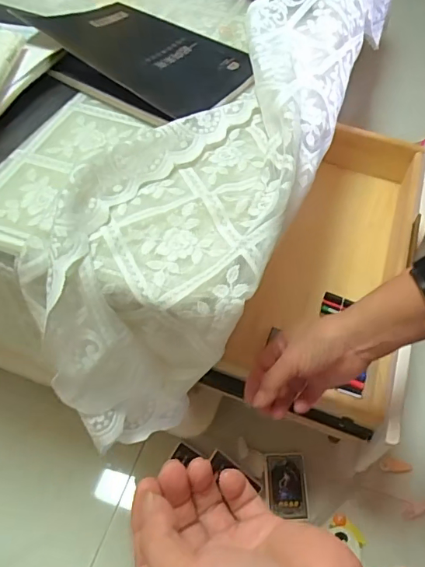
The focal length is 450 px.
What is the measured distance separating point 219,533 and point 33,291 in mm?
238

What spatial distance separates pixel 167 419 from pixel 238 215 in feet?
0.73

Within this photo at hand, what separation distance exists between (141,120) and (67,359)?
24.9cm

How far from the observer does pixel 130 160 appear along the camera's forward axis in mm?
407

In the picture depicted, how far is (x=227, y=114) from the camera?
458 millimetres

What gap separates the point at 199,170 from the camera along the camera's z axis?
1.418ft

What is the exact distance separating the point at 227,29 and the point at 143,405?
48.9cm

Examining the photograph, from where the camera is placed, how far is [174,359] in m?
0.42

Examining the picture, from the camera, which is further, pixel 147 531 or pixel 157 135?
pixel 157 135

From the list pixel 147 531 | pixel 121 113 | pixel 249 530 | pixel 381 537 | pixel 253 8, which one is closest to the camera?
pixel 147 531

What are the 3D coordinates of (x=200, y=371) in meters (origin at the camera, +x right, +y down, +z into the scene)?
(-0.010, 0.078, 0.415)

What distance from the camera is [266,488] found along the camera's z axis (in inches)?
26.31

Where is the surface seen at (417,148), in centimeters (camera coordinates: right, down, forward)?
(38.4, -25.4, 79.7)

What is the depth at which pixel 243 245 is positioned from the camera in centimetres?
35.9

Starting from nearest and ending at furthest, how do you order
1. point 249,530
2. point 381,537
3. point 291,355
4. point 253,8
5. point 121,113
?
point 249,530 → point 291,355 → point 121,113 → point 253,8 → point 381,537

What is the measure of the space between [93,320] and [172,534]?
0.645 feet

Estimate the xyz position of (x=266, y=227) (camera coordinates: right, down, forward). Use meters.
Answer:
(0.045, -0.047, 0.366)

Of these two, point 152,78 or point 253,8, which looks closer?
point 152,78

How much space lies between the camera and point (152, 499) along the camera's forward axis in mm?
240

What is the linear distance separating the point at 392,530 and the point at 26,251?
627 mm

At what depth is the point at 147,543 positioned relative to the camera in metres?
0.22

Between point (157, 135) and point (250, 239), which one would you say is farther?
point (157, 135)

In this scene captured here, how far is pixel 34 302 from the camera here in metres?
0.39
